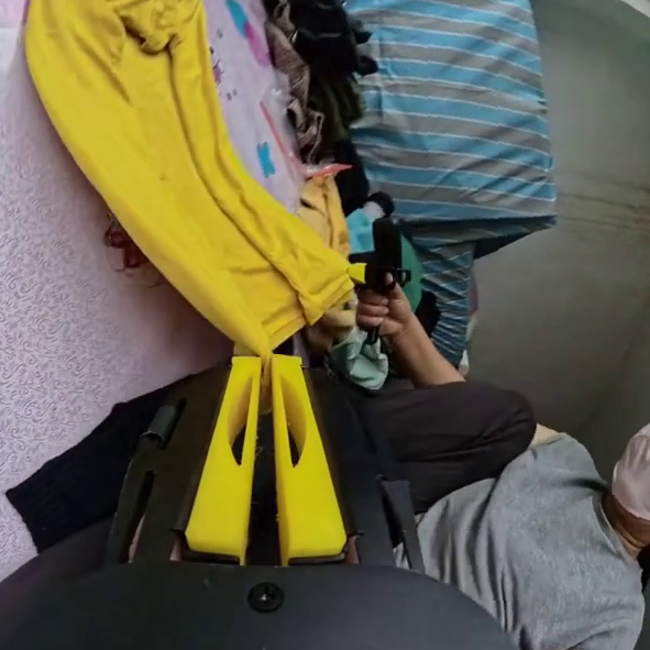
From where this photo was taken, how far away is point (513, 232)? Round it. Around 53 inches.
Kindly provide the distance between point (292, 195) and point (281, 187). Round it. Close to 3 inches.
Tell me the distance between the camera and point (329, 326). Round it. Looks like 31 inches.
Does the camera see point (292, 195) at a greater distance than point (327, 535)? Yes
Which one is deeper in the image, point (281, 187) or point (17, 219)? Probably point (281, 187).
